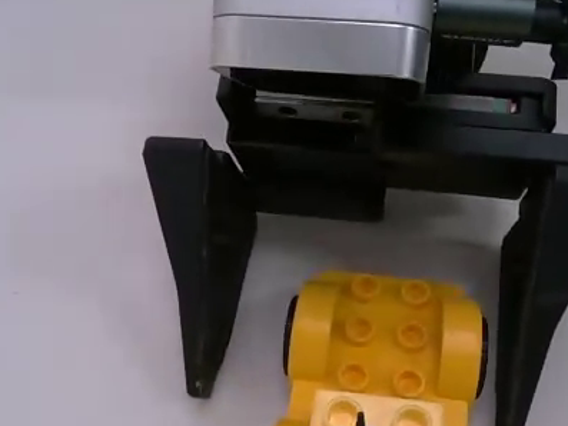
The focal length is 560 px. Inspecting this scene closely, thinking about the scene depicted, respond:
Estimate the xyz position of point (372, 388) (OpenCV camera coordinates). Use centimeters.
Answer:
(2.5, 5.0, 15.5)

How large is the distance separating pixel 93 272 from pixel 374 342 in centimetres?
11.6

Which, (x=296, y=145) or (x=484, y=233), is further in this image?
(x=484, y=233)

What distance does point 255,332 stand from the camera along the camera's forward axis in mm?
196

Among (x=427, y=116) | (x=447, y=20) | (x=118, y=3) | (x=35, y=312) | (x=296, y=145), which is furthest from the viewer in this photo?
(x=118, y=3)

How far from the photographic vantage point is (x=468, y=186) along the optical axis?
0.175 m

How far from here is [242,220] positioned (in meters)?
0.203

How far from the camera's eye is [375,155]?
170 mm

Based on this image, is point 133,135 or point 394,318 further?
point 133,135

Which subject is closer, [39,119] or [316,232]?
[316,232]

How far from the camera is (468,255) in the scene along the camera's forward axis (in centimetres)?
21.1

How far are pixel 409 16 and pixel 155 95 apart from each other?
0.681 ft

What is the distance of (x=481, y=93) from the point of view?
0.162 meters

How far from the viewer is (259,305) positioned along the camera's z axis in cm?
20.4

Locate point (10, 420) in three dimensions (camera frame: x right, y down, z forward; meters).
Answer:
(-0.087, 0.067, 0.181)

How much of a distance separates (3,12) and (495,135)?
31.9 cm

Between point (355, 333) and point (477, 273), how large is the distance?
0.222 feet

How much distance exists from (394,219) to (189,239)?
92 mm

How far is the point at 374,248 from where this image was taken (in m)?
0.217

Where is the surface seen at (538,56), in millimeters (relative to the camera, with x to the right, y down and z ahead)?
(136, -84, 293)

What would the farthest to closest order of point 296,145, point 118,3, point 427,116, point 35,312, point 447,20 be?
point 118,3 → point 35,312 → point 296,145 → point 427,116 → point 447,20

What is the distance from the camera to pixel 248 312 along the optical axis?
202 millimetres

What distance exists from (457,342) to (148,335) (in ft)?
0.353
